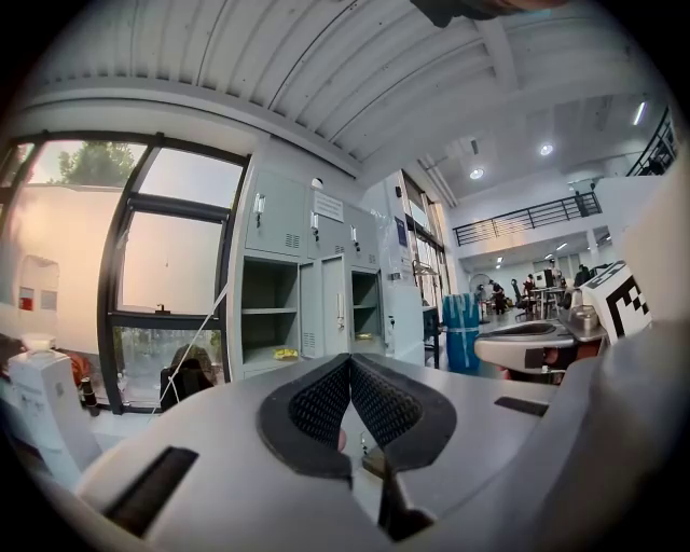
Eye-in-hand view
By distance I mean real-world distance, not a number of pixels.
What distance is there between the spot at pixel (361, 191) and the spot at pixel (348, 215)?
about 1.23m

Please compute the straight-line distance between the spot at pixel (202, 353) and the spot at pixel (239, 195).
about 1.35m

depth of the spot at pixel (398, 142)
about 1.48m

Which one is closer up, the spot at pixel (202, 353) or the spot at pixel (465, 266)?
the spot at pixel (202, 353)

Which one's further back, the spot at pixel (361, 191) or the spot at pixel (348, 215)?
the spot at pixel (361, 191)

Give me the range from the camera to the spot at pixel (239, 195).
about 1.17m

